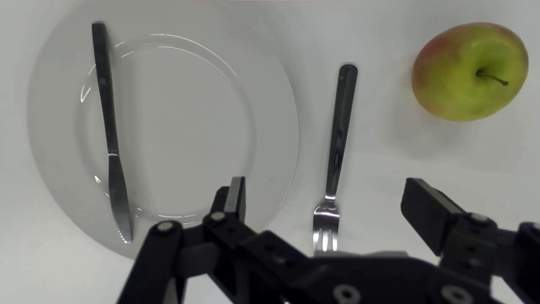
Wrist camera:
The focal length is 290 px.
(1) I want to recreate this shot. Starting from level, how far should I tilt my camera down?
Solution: 78 deg
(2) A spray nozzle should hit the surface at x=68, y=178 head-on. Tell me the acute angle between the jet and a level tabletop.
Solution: 70 deg
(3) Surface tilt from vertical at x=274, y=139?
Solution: 73 deg
